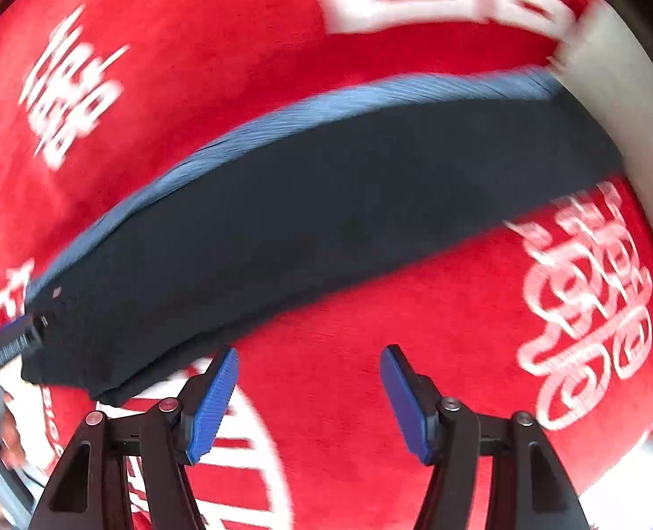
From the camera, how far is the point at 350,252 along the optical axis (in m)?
0.17

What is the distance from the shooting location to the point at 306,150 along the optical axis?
0.20 meters

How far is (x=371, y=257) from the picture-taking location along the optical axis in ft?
0.55

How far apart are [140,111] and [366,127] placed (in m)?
0.22

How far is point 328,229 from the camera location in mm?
177

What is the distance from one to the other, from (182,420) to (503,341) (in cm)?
17.8

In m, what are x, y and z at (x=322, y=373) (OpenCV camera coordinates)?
(-0.002, 0.068, 0.162)

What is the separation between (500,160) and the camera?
0.17 meters

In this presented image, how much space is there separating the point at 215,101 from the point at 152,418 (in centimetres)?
26.6

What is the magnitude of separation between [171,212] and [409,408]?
22.8 centimetres

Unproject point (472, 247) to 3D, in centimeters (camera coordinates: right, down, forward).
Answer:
(9.8, -1.3, 16.5)

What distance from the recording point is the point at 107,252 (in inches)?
8.56

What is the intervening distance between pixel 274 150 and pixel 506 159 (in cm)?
18.2

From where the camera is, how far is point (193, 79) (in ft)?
0.61

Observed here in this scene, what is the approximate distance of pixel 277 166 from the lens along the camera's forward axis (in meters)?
0.20

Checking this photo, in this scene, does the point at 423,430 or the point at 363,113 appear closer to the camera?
the point at 423,430

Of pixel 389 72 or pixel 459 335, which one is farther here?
pixel 389 72

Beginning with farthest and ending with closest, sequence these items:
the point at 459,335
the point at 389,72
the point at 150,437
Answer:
1. the point at 389,72
2. the point at 459,335
3. the point at 150,437

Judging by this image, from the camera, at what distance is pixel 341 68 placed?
0.683 ft

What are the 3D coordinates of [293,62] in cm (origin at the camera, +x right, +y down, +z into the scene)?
(-2.6, -18.3, 19.5)

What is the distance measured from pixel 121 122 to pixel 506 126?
14.24 inches

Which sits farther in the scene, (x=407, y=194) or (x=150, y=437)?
(x=407, y=194)

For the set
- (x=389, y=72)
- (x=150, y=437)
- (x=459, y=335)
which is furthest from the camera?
(x=389, y=72)
